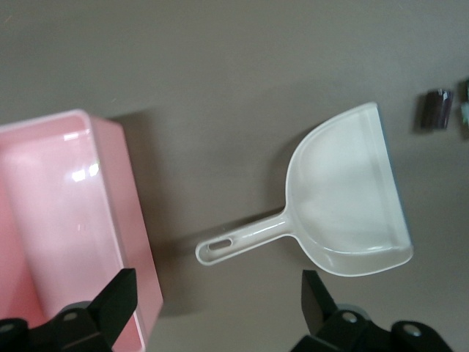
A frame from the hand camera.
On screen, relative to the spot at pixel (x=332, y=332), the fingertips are higher.
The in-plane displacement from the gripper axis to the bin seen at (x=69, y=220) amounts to 0.261 meters left and 0.030 meters down.
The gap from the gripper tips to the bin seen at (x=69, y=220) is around 0.392 meters.
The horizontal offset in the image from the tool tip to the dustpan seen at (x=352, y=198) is 0.181 meters right.
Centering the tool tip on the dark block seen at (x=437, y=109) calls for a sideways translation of 0.291 meters right.
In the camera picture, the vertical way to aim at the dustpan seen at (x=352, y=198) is up.
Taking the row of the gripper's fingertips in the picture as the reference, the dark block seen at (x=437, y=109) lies above it.
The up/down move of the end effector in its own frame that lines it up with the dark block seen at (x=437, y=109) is 0.139 meters up.
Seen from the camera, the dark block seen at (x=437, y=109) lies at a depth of 0.393 meters.
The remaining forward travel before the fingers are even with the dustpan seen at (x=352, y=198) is 0.258 meters.
